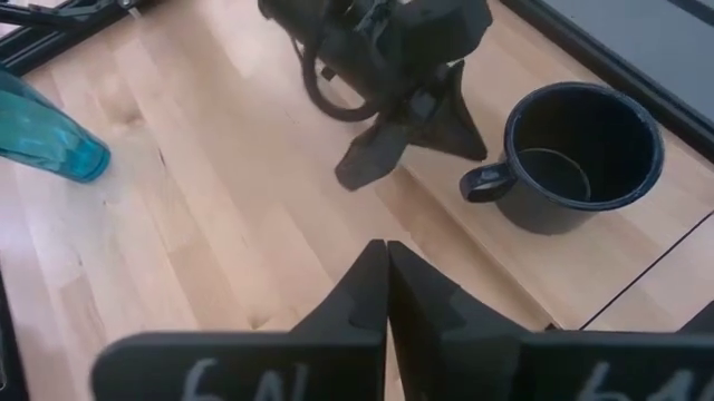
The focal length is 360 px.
Operator: The navy mug at (x=580, y=156) — depth?
Robot: I'd estimate 328 mm.
Operator: Which one is farther, camera-wise: the teal tumbler at (x=50, y=140) or the spot at pixel (x=97, y=139)?
Robot: The farther one is the spot at pixel (x=97, y=139).
Operator: the spot at pixel (x=266, y=256) vs the spot at pixel (x=521, y=238), which is further away
Robot: Looks like the spot at pixel (x=266, y=256).
Operator: i need the depth for the spot at pixel (x=430, y=372)
Robot: About 67 mm from the camera.
Operator: how far away is the spot at pixel (x=486, y=42) from the camera in this shot
Robot: The depth is 407 mm.
Operator: Tell me the distance from the viewpoint to the spot at pixel (x=198, y=272).
Robot: Estimated at 399 mm.
Operator: Compute the depth of the spot at pixel (x=435, y=247) in camera coordinates.
Robot: About 373 mm from the camera.
